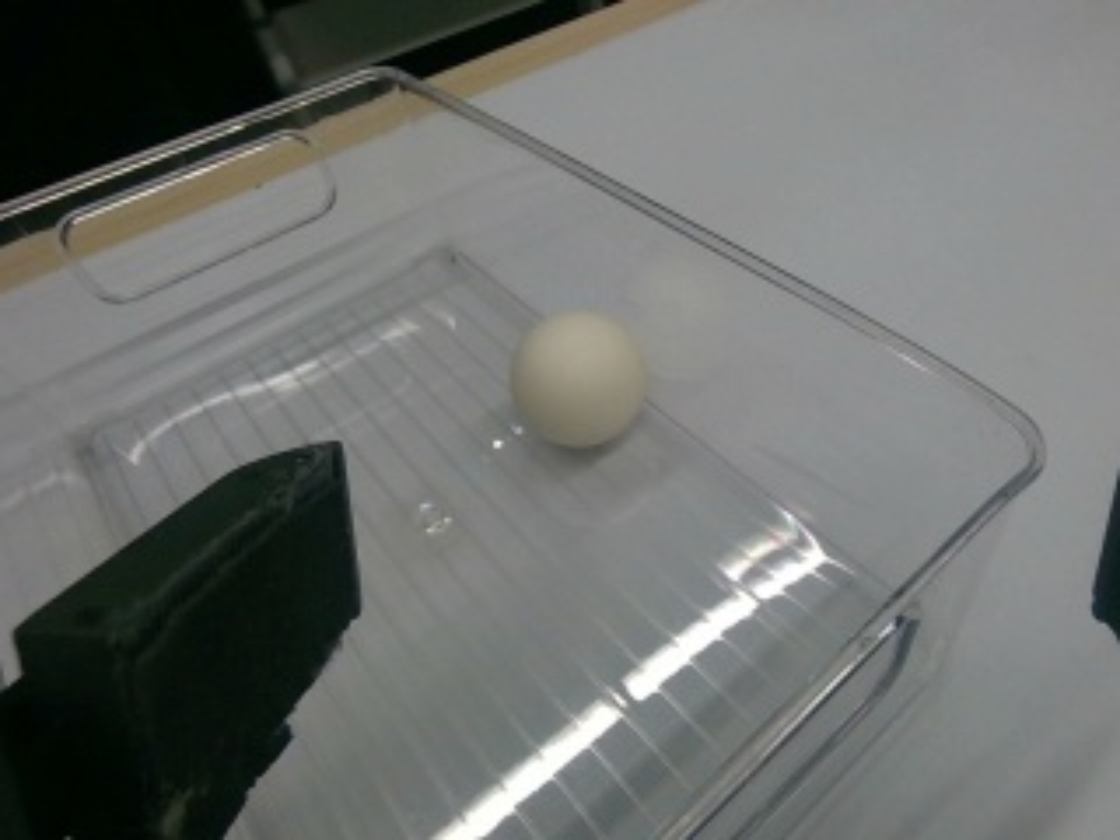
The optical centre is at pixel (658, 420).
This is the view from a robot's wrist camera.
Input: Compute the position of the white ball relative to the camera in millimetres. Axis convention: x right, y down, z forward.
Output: (-23, -13, 221)
